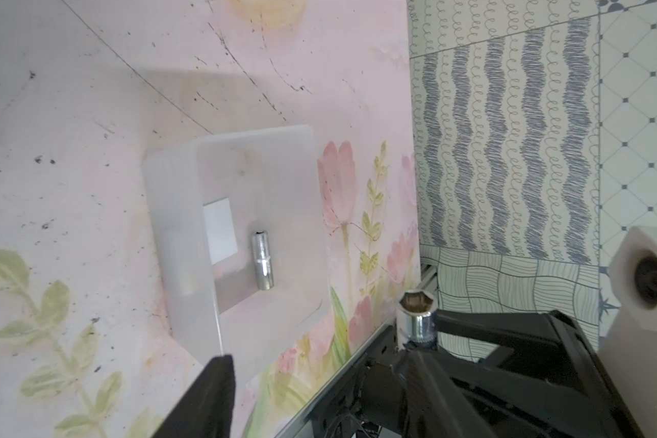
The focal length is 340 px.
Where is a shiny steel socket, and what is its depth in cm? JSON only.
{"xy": [260, 240], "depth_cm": 30.1}
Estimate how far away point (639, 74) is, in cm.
48.0
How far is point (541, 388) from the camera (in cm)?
15.3
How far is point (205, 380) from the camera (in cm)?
8.2
